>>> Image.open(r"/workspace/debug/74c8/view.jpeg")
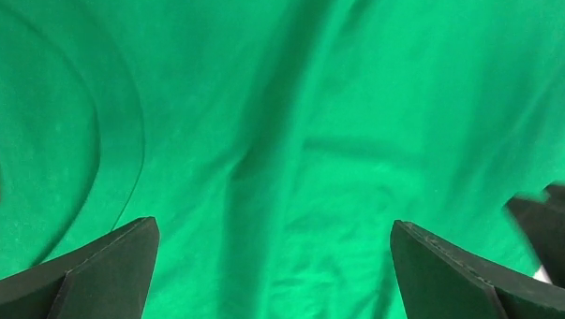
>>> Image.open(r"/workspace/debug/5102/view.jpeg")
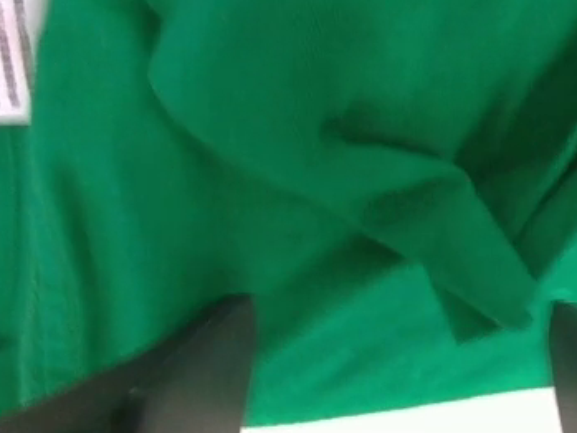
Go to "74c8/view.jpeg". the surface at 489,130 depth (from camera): 0.33 meters
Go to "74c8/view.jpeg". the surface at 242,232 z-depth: 0.25 meters
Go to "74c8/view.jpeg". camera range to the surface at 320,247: 0.28 meters
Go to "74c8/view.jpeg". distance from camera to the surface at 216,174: 0.22 meters
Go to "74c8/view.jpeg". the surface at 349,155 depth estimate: 0.27 meters
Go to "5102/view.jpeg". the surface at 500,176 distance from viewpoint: 0.16 meters
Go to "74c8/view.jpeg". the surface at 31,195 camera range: 0.18 meters
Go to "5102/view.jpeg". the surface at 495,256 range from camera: 0.16 meters
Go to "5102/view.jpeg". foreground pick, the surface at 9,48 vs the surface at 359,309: The surface at 9,48
